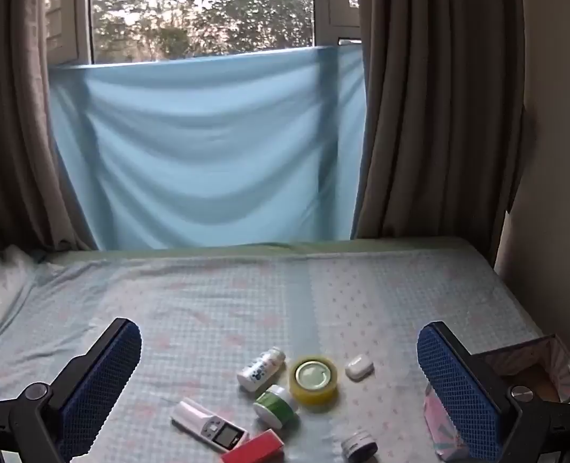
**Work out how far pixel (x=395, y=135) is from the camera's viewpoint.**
945 mm.

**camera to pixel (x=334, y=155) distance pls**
1184 mm.

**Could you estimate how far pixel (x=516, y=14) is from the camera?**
675 mm.

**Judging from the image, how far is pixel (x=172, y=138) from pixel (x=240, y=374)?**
872 mm.

